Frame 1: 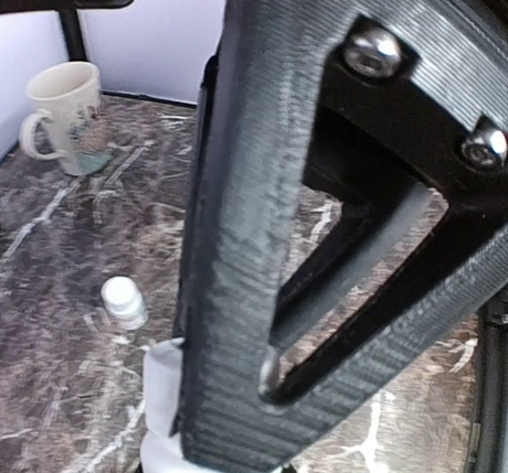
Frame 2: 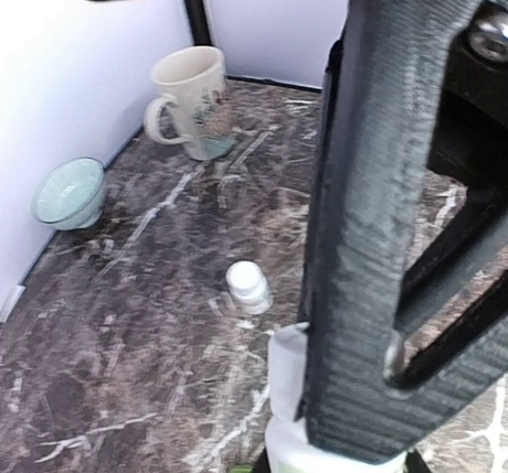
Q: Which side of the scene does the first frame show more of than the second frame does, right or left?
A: Right.
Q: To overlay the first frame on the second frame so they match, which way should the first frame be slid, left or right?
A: Right.
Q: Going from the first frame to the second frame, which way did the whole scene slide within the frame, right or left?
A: Right.
